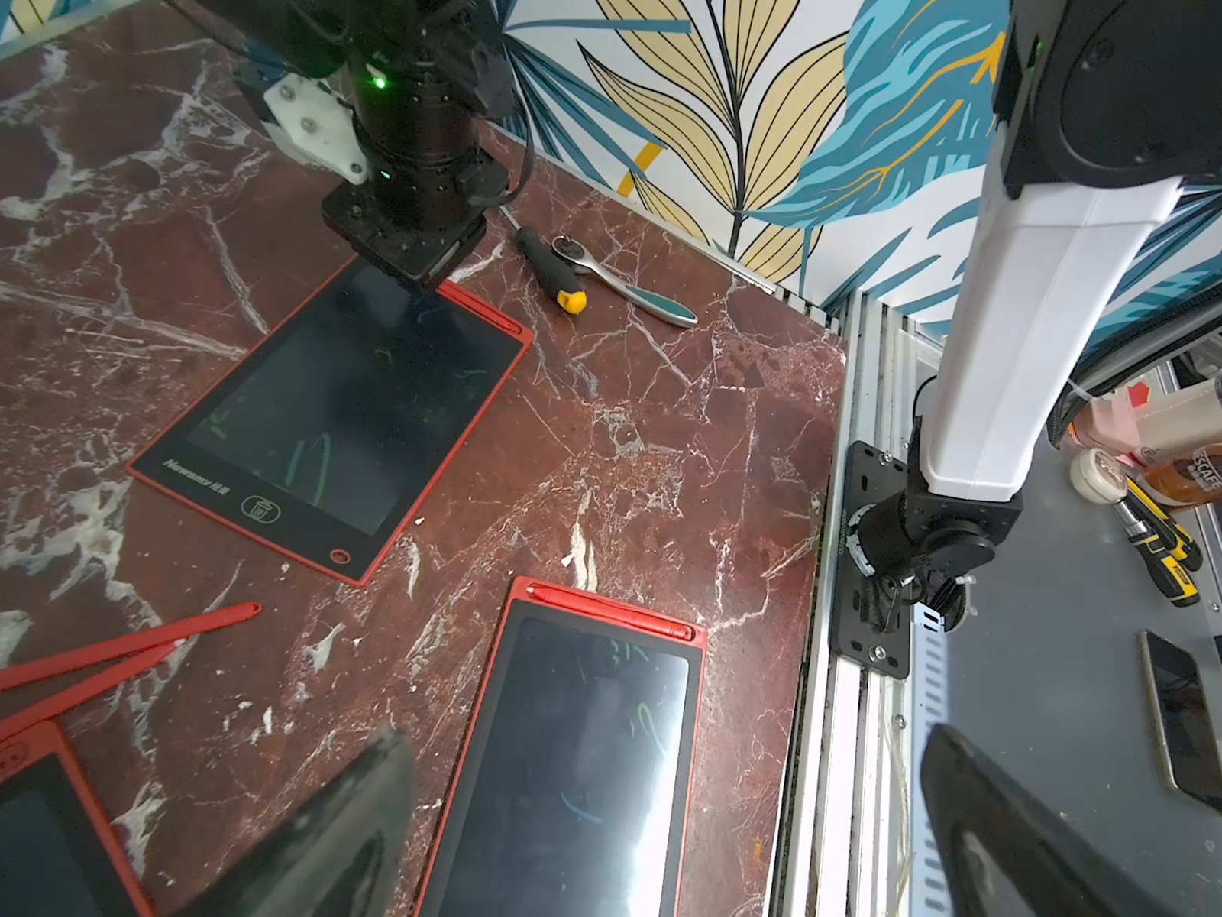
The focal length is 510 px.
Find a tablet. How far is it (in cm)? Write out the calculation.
Pixel: (558, 838)
Edge pixels: (465, 745), (687, 794)
Apparent size = sqrt((687 - 465)^2 + (794 - 745)^2) = 227 px
Real size: about 14.1 cm
Distance = focal length * real size / apparent size = 510 * 14.1 / 227 = 31.7 cm
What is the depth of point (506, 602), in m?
0.340
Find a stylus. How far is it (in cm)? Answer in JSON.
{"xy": [105, 651], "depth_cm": 25.9}
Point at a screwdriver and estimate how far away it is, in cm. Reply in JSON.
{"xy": [1165, 571], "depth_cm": 58.2}
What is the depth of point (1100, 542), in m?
0.588
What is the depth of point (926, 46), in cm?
43.5
